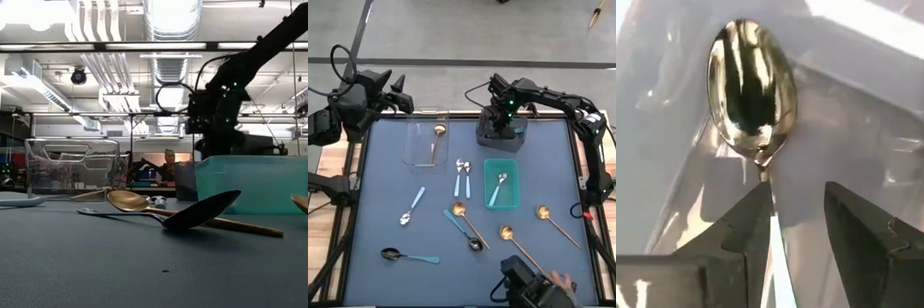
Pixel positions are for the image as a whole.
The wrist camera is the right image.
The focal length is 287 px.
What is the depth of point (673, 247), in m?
0.16
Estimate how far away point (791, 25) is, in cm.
16.1
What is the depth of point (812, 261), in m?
0.16
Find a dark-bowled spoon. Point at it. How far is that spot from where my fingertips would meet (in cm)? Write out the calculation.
Where the fingertips would meet: pixel (804, 196), depth ~ 10.9 cm
Dark-bowled spoon: pixel (752, 89), depth ~ 13.1 cm
Ahead = object depth - fingertip depth = 13.1 - 10.9 = 2.2 cm
Right of the fingertips ~ -2.2 cm
Down from the fingertips ~ -4.5 cm
Straight-line distance = sqrt(ahead**2 + right**2 + down**2) = sqrt(2.2**2 + (-2.2)**2 + (-4.5)**2) = 5.5 cm
